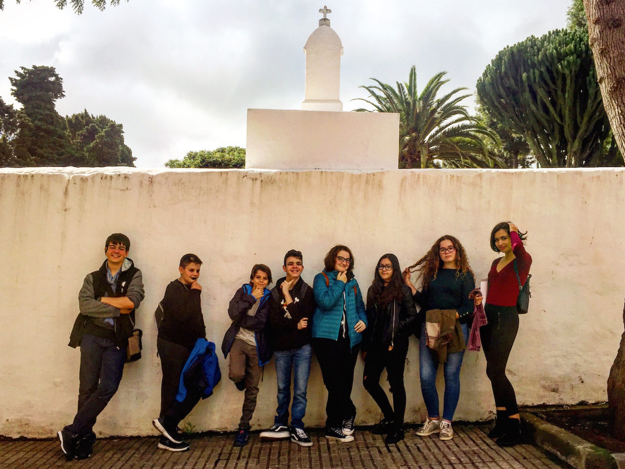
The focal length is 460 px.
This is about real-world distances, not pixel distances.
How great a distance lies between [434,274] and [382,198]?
879 mm

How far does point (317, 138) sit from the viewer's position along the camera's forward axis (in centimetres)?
494

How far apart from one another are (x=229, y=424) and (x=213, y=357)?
0.75 meters

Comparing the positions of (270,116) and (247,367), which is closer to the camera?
(247,367)

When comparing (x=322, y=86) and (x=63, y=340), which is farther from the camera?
(x=322, y=86)

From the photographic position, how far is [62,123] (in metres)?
27.1

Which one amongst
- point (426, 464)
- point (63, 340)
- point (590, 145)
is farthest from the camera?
point (590, 145)

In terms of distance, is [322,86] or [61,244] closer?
[61,244]

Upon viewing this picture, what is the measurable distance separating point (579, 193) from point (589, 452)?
7.93ft

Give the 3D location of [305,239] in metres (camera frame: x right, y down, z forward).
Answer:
(-0.06, 0.04, 4.36)

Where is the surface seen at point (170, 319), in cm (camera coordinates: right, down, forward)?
(-120, 72, 388)

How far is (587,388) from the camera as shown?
4463 millimetres

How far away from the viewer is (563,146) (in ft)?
51.7

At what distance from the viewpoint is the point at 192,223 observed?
14.2 ft

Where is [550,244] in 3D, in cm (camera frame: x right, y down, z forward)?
(232, 10, 448)

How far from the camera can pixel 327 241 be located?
4.39m

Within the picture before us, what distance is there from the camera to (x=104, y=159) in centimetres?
2996

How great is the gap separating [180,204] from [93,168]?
0.88 meters

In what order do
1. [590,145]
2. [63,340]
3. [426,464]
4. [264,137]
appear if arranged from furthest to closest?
[590,145], [264,137], [63,340], [426,464]

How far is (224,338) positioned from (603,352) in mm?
3641

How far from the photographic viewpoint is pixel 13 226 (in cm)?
426

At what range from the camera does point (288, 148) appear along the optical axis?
493 cm

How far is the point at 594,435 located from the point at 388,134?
11.0 ft
